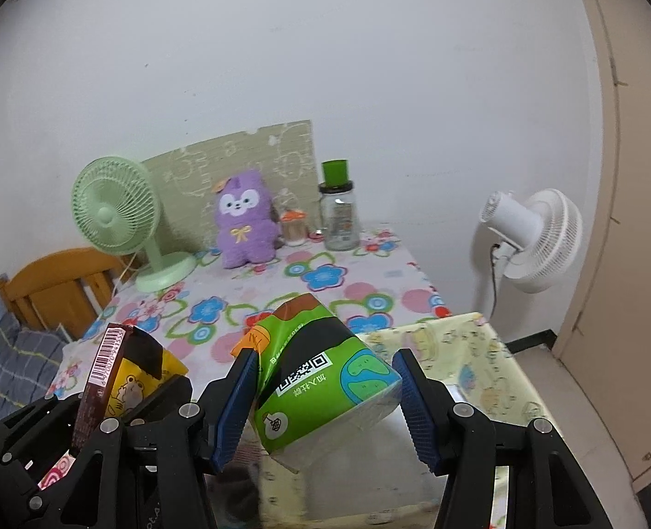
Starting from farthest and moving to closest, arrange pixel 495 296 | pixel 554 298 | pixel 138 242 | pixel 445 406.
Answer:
1. pixel 554 298
2. pixel 495 296
3. pixel 138 242
4. pixel 445 406

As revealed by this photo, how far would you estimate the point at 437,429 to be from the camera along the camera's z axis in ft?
0.212

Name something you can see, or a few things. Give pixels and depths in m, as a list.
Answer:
- green tissue pack (324, 382): 0.092 m
- pale yellow fabric bin (481, 349): 0.221 m
- white floor fan (531, 239): 0.567 m

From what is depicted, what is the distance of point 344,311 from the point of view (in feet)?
1.398

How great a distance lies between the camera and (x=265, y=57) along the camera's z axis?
524mm

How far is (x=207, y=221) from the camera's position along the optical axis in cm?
69.7

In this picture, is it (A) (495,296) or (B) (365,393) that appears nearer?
(B) (365,393)

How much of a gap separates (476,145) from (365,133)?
0.312 m

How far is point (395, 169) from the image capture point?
2.218 feet

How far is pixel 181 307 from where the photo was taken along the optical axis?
492mm

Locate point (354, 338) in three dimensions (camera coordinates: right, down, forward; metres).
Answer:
(0.011, 0.029, 0.109)

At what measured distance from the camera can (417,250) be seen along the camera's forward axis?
0.784 m

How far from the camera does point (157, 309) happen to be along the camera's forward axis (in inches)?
19.52

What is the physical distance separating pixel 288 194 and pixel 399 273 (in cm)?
35.0

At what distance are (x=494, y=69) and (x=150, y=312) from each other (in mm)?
1034

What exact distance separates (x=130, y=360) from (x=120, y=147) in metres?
0.748

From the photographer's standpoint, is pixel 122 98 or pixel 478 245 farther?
pixel 478 245

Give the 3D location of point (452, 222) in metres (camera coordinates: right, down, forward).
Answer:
(0.361, -0.125, 0.751)
